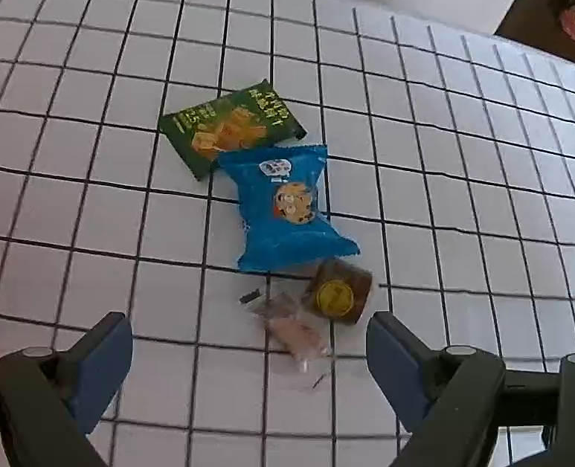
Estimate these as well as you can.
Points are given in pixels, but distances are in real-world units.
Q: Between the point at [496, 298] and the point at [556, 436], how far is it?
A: Roughly 30.3 centimeters
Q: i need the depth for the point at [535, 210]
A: Roughly 40.6 centimeters
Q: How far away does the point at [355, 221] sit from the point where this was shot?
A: Roughly 35.5 centimeters
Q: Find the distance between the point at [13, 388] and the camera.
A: Roughly 8.1 centimeters
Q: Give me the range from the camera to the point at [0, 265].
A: Roughly 27.8 centimeters
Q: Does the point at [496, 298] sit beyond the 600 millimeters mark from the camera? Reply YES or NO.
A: NO
